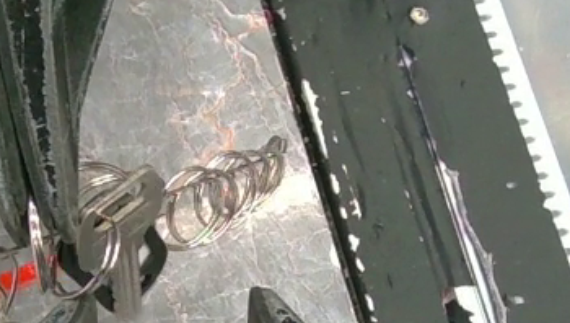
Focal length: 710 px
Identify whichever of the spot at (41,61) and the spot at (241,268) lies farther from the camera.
spot at (241,268)

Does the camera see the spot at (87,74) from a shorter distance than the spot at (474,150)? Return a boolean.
True

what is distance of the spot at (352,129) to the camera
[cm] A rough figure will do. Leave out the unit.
41

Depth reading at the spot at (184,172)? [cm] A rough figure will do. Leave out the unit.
38

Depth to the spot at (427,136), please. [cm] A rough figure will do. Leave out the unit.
41

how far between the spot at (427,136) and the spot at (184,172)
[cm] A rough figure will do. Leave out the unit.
14

